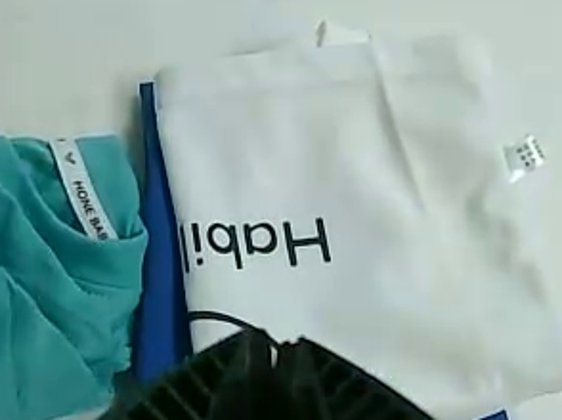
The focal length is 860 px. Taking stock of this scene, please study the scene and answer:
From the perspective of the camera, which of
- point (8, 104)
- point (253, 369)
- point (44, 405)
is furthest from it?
point (8, 104)

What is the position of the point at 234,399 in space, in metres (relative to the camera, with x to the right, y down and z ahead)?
(-0.007, 0.027, 0.123)

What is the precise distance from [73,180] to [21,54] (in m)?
0.083

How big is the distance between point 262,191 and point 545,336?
0.407 feet

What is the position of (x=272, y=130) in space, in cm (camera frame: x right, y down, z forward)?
(-0.3, -3.2, 35.0)

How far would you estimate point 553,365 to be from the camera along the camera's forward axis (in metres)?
0.324

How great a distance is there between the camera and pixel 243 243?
33.4 cm

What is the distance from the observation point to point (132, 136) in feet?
1.239

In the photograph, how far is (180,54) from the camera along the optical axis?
398mm

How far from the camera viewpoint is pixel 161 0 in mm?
408

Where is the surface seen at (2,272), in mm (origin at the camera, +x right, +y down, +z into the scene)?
(-98, 22, 311)

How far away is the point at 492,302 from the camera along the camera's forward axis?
1.081 ft

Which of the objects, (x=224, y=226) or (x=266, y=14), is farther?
(x=266, y=14)

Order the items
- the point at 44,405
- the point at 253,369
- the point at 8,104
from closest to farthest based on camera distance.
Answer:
the point at 253,369
the point at 44,405
the point at 8,104

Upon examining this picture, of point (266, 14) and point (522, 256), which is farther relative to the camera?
point (266, 14)

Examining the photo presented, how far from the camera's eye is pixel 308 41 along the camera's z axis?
41.2 cm

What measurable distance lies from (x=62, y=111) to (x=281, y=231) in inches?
4.45

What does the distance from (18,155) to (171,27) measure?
10.7 cm

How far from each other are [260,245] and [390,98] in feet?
0.271

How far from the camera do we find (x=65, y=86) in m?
0.381

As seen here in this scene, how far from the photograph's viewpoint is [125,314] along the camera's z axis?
323mm
